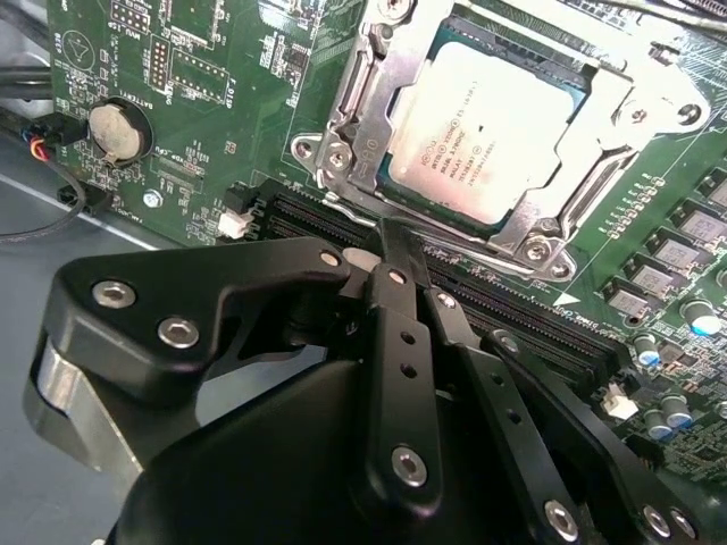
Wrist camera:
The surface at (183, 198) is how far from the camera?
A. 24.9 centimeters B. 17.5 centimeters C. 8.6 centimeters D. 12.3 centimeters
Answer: B
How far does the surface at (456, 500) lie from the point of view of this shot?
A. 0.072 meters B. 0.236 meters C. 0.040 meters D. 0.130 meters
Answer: A
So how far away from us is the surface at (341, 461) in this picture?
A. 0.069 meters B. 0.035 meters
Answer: A
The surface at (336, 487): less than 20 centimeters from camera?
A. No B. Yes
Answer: B
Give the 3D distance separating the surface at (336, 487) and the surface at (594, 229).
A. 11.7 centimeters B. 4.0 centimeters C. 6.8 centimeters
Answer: A
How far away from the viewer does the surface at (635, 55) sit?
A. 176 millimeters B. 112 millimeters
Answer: B
